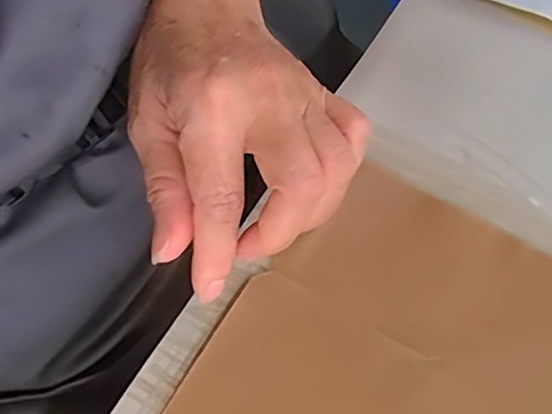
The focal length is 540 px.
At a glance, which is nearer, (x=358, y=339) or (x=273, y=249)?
(x=273, y=249)

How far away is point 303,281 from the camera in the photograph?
270mm

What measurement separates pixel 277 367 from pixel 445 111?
16.1 centimetres

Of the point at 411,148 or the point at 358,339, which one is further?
the point at 411,148

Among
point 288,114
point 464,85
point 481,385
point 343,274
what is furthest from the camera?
point 464,85

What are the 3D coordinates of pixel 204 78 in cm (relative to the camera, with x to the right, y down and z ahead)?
(-2.5, -4.8, 20.8)

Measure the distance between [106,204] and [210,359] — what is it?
0.299 feet

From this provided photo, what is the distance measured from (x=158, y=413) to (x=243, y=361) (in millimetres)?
42

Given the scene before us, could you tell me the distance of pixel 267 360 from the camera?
0.262 m

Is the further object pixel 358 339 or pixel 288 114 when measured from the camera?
pixel 358 339

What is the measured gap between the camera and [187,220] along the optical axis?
22.4cm

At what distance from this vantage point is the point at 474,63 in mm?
300

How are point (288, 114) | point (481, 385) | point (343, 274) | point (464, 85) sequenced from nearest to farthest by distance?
1. point (288, 114)
2. point (481, 385)
3. point (343, 274)
4. point (464, 85)

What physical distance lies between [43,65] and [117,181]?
82 mm

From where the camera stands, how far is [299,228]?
0.720ft

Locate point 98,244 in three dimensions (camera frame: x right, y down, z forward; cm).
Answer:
(-8.7, 1.8, 29.8)

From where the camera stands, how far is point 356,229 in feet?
0.894

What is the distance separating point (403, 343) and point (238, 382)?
7.8 centimetres

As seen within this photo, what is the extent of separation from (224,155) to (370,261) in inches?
3.83

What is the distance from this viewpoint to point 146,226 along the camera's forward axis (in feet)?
1.004

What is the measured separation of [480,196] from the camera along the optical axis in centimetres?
27.0

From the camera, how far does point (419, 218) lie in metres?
0.268

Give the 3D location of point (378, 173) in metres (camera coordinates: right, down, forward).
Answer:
(0.055, -0.018, 0.280)
